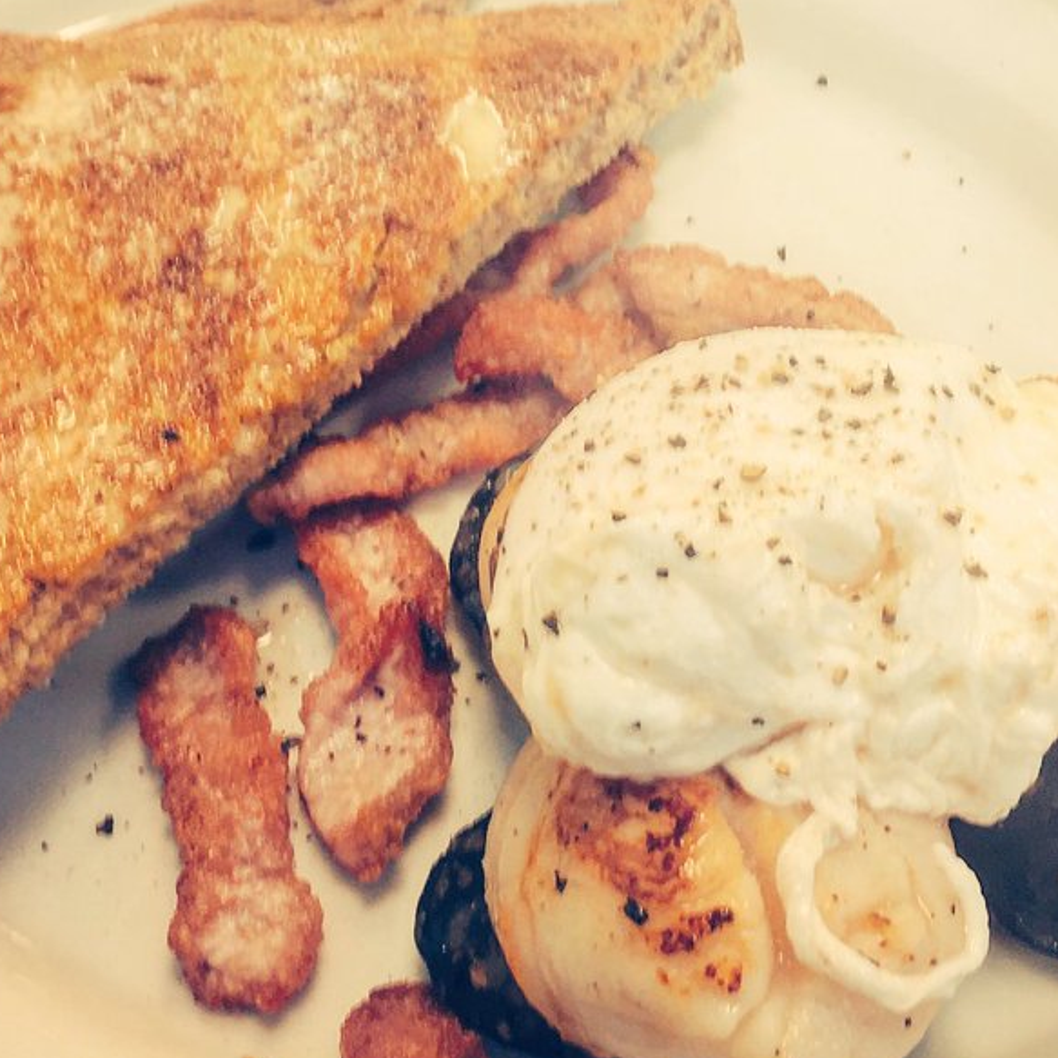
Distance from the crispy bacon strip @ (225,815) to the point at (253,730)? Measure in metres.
0.012
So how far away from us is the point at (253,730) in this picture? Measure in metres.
0.301
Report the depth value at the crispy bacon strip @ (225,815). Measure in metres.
0.293
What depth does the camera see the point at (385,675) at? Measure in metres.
0.303
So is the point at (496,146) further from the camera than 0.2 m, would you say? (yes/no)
yes
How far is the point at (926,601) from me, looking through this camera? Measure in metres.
0.271
